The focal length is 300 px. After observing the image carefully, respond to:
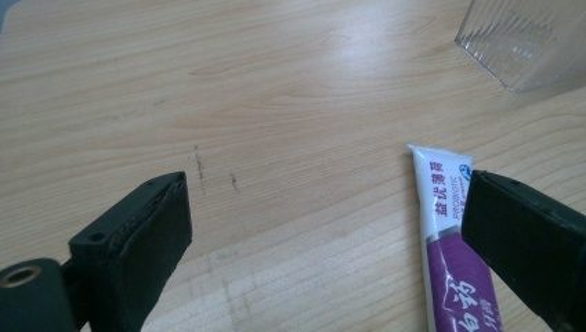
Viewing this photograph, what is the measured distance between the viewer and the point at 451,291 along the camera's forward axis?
0.494 ft

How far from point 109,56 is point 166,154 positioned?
13.4 cm

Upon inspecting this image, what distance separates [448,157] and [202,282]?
17.7 cm

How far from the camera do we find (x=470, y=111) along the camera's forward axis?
243mm

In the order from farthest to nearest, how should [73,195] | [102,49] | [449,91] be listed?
[102,49]
[449,91]
[73,195]

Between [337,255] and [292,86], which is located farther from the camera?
[292,86]

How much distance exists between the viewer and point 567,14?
0.20 meters

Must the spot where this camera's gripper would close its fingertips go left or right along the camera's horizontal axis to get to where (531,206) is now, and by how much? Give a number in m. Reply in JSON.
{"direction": "right", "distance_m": 0.048}

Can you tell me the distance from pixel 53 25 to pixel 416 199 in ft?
1.24

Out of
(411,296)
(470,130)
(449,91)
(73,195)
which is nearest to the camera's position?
(411,296)

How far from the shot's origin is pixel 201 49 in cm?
28.3

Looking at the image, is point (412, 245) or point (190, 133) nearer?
point (412, 245)

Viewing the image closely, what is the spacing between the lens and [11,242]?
184 millimetres

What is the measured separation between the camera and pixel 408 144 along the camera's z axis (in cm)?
22.5

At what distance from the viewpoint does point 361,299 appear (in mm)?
168

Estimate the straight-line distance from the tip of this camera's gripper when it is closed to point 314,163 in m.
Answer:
0.10

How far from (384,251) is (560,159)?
0.15 metres

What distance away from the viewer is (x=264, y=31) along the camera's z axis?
297mm

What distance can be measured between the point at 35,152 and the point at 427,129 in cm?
29.6

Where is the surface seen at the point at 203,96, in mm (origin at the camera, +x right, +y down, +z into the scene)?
(-75, -59, 251)

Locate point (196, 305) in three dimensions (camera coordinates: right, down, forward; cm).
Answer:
(-5.4, 7.7, 16.6)

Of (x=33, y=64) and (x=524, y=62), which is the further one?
(x=33, y=64)

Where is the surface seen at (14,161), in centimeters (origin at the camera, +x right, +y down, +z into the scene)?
(-20.2, -0.4, 21.6)

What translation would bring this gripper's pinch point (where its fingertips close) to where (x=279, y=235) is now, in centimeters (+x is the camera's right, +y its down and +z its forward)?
(-1.8, 3.6, 7.4)

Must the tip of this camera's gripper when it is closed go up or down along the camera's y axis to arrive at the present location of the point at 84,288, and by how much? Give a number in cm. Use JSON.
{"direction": "down", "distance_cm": 1.6}

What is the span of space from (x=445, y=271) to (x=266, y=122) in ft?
0.52

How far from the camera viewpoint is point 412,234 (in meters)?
0.19
